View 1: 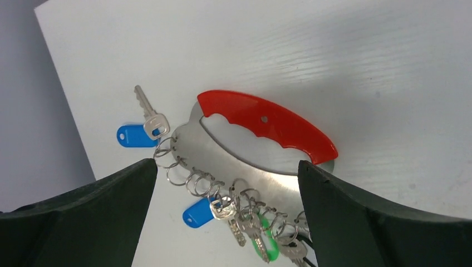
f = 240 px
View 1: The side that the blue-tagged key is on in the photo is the left.
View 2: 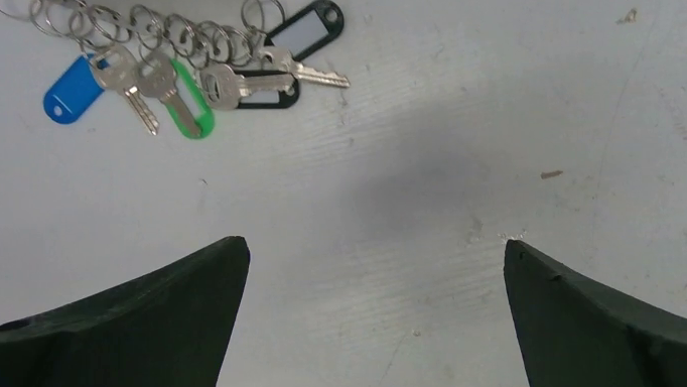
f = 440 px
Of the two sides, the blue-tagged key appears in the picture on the left.
